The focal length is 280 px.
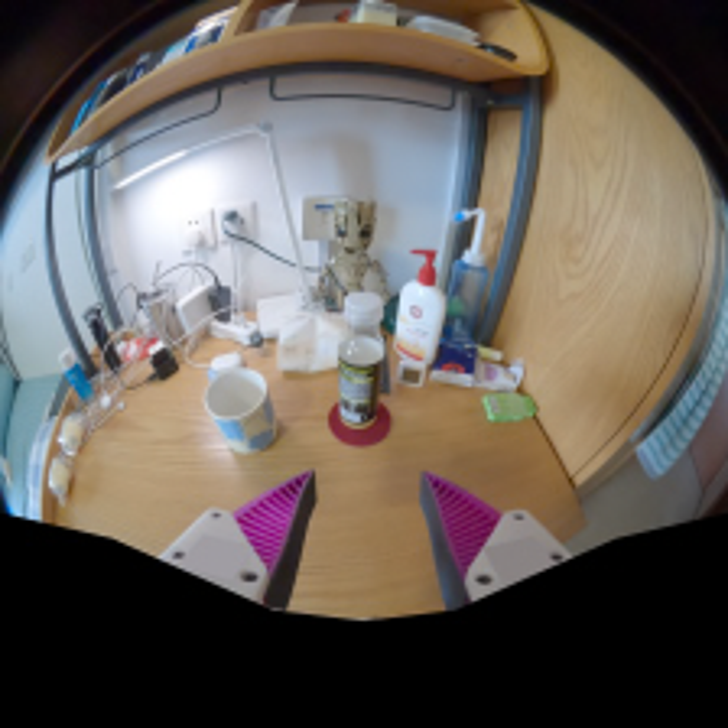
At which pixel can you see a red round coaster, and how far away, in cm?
[359,427], 37.8 cm

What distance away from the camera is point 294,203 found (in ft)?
1.593

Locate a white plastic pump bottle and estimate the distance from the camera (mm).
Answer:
[420, 316], 423 mm

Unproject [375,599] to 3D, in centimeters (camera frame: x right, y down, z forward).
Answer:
(1.0, 24.6, 21.5)

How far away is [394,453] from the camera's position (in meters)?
0.358

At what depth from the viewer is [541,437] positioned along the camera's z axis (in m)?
0.374

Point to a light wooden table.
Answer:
[196,482]

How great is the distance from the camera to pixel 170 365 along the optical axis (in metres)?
0.431

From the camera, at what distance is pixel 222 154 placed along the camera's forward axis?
0.378 m

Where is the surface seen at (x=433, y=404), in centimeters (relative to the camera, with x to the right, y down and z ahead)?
(10.4, 6.5, 42.3)

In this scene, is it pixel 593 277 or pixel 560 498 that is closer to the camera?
pixel 593 277

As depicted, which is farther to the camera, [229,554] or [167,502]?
[167,502]

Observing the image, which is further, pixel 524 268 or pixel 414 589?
pixel 524 268

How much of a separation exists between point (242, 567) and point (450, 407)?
39.3 cm

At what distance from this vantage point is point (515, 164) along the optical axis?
0.345 metres

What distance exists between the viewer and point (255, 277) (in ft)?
1.875

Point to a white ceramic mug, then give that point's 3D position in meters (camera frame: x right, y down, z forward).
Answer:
[242,404], at (-0.174, 0.059, 0.371)

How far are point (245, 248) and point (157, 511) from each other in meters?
0.513

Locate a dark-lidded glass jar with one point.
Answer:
(359, 385)

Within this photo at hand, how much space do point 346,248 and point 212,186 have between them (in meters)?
0.319

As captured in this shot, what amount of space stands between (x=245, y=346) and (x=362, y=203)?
1.094 feet

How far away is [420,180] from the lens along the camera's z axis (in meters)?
0.496
